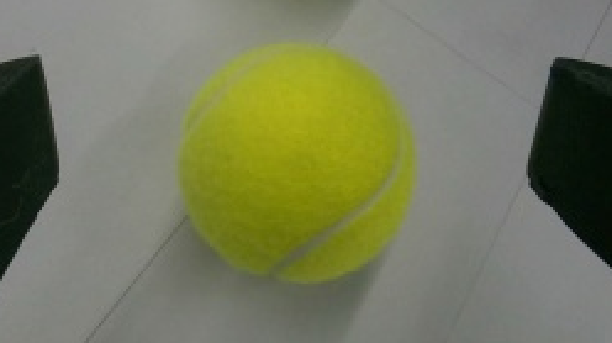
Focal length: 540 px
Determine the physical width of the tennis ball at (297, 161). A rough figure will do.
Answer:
61 mm
